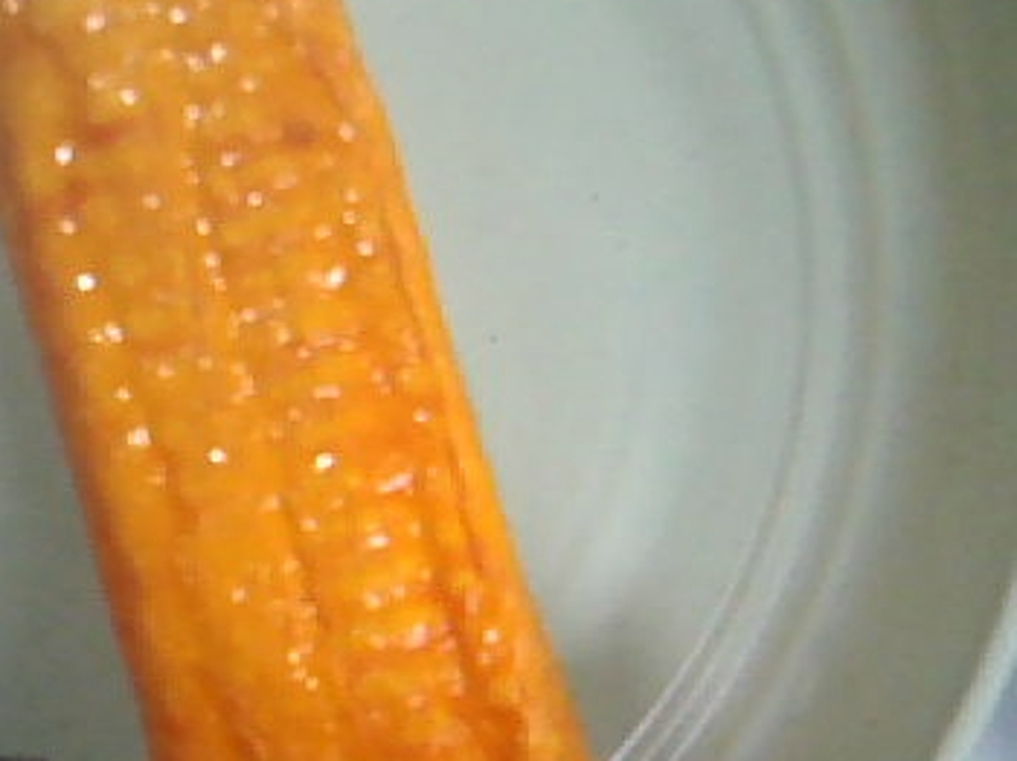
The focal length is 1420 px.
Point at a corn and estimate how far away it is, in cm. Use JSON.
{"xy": [358, 715], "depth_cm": 11.6}
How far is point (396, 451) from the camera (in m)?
0.118
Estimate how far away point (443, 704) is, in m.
0.117
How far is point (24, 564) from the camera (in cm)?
15.1
